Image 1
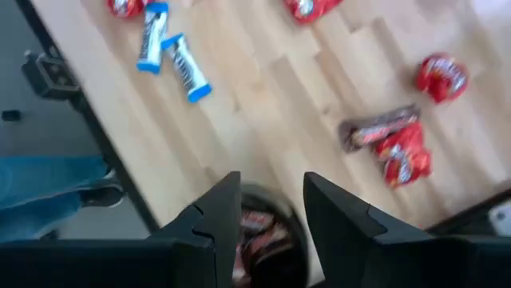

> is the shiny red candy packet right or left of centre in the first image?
right
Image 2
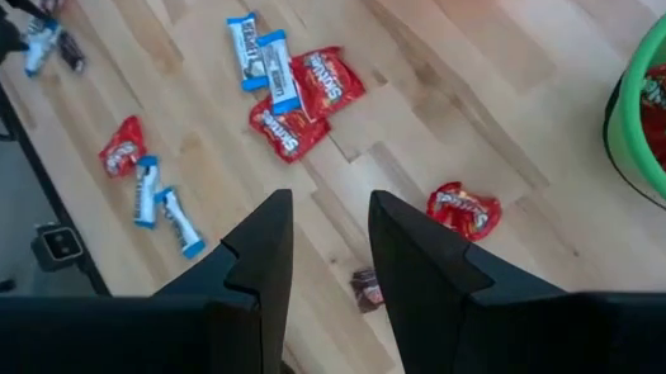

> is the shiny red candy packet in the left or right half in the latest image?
right
